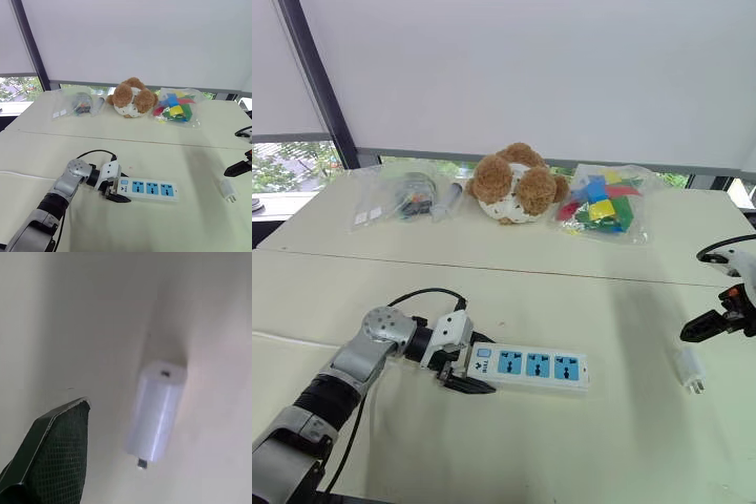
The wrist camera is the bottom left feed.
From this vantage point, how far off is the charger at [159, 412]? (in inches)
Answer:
5.8 inches
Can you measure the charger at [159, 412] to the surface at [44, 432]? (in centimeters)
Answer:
8.2 centimeters
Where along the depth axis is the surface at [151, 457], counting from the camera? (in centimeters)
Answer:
14.9 centimeters
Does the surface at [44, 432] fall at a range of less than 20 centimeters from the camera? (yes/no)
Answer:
yes
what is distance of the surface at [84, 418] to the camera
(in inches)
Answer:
4.1 inches
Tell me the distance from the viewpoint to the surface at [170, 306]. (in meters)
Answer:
0.147 meters
